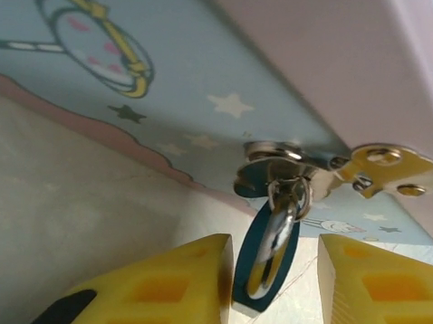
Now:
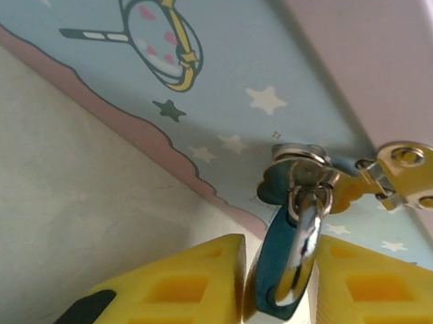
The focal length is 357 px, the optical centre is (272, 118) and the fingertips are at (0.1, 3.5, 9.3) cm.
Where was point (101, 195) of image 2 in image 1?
[59, 191]
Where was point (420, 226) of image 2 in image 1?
[399, 206]
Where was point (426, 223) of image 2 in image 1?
[405, 204]
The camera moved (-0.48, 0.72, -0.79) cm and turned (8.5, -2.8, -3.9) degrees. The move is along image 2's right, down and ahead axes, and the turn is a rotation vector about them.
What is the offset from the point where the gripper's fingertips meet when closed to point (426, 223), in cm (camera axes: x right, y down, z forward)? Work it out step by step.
Same point in image 1: (405, 204)
Lens distortion: small
Corrected for the turn = (405, 204) rotated by (-8.5, 2.8, 3.9) degrees = (424, 275)
Shift in y = 275 - 223 = 52 px
Pixels from centre = 275 - 118 = 157 px
Depth = (focal length * move down - pixels from centre * move ahead) / shift = (357 * 0.72 - 157 * (-0.79)) / 52 = (257.04 - (-124.03)) / 52 = 381.07 / 52 = 7.3 cm
Right of the camera = (x - centre x) * depth / focal length = (426 - 272) * 7.3 / 357 = 3.1 cm
Down from the camera = (y - centre y) * depth / focal length = (223 - 118) * 7.3 / 357 = 2.1 cm
From the fingertips = (right, down, depth) - fingertips = (3.1, 2.1, 7.3) - (0.1, 3.5, 9.3) = (3.0, -1.4, -2.0) cm
If I closed now, would that point be between the fingertips? no
